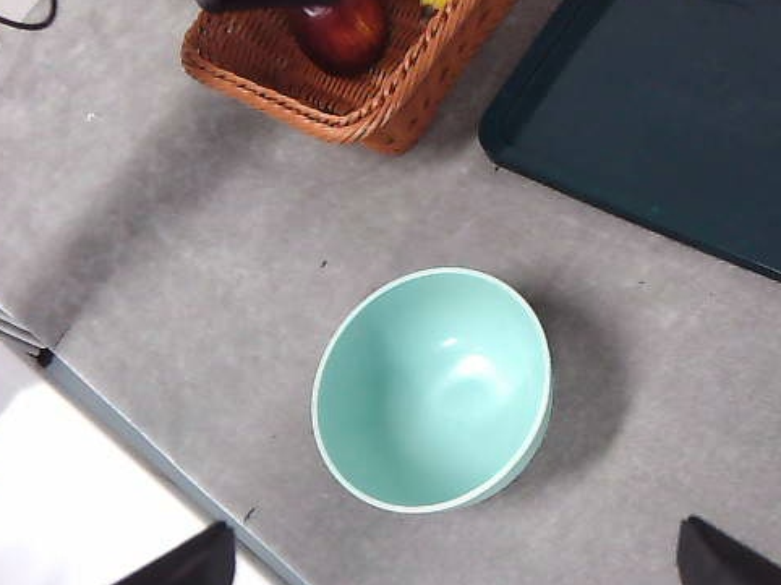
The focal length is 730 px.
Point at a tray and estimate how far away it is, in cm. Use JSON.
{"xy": [734, 127], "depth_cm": 38.2}
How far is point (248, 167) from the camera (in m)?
0.514
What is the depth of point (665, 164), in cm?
39.0
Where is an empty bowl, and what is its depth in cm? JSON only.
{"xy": [433, 389], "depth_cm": 39.5}
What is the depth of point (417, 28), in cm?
48.5
